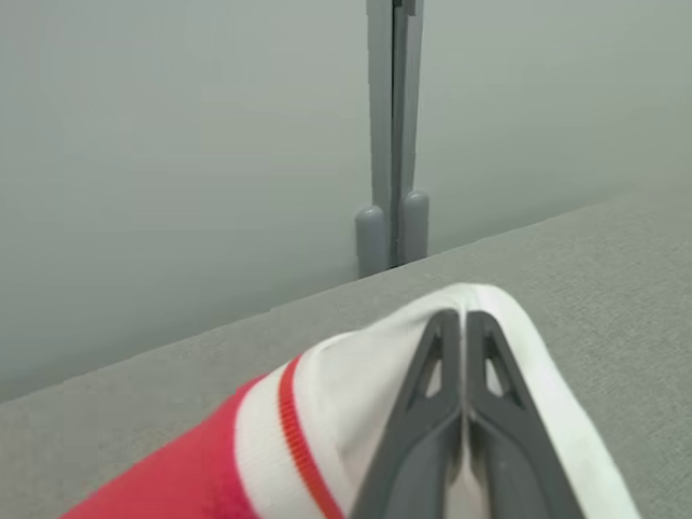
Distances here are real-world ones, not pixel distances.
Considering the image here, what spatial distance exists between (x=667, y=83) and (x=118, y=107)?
76.4cm

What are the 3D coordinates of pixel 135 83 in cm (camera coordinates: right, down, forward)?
(-17.4, -15.0, 51.2)

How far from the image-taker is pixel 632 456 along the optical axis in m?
0.269

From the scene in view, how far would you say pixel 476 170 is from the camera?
2.439 feet

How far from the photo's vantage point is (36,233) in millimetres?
556

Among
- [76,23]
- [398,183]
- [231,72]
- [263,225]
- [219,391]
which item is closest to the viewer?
[219,391]

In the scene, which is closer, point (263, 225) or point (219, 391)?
point (219, 391)

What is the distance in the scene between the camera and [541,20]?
633mm

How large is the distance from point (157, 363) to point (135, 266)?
0.260m

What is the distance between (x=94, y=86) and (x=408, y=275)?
0.304 m

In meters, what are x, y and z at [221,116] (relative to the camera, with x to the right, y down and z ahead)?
(-0.114, -0.136, 0.556)

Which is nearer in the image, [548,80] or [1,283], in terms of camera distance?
[1,283]

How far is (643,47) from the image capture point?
0.712 meters

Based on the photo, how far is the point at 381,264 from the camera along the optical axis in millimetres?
748

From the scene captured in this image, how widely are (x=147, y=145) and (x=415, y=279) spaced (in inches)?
11.30

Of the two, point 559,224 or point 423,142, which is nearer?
point 559,224

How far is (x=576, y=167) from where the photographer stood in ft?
2.684

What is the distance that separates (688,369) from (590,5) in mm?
526

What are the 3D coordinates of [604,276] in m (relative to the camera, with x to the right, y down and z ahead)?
(0.207, 0.013, 0.396)

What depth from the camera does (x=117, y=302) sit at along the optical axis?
632 mm

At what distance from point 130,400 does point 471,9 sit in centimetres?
51.4

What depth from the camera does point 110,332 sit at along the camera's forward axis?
65.0 centimetres

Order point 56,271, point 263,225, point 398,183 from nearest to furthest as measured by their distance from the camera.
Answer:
point 56,271
point 263,225
point 398,183
